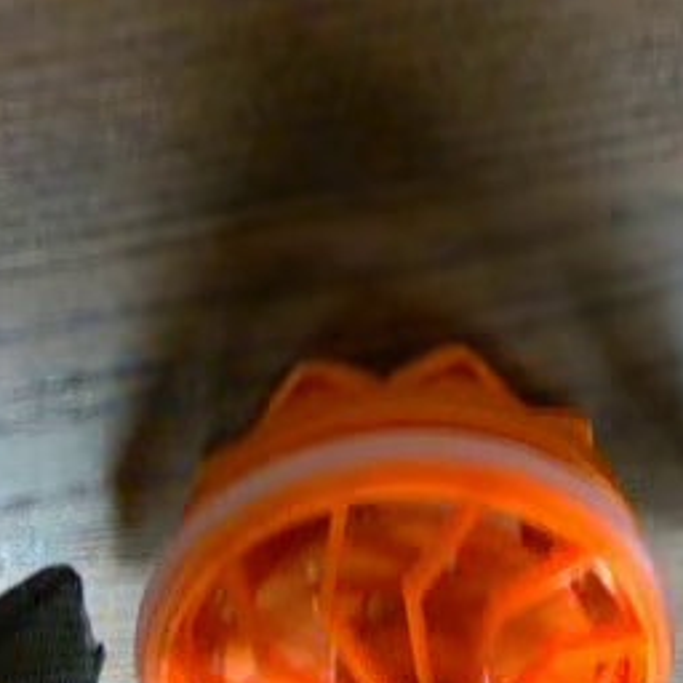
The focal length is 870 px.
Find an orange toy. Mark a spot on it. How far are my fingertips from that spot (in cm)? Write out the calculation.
Where the fingertips would meet: pixel (435, 610), depth: about 9.5 cm
Orange toy: pixel (406, 622), depth: about 7.4 cm
Ahead = object depth - fingertip depth = 7.4 - 9.5 = -2.1 cm
Right of the fingertips: about -0.2 cm
Down from the fingertips: about -0.6 cm
Distance = sqrt(ahead^2 + right^2 + down^2) = sqrt((-2.1)^2 + (-0.2)^2 + (-0.6)^2) = 2.2 cm
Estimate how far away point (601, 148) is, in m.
0.087
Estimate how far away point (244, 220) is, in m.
0.088
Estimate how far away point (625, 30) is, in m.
0.083
